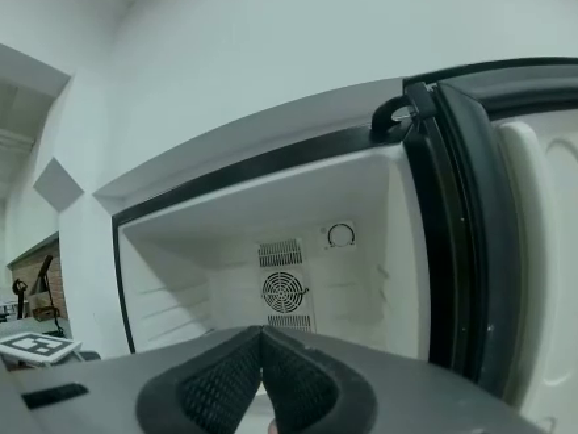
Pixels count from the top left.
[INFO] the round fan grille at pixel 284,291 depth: 37 cm.
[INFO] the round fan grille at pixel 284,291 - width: 8 cm.
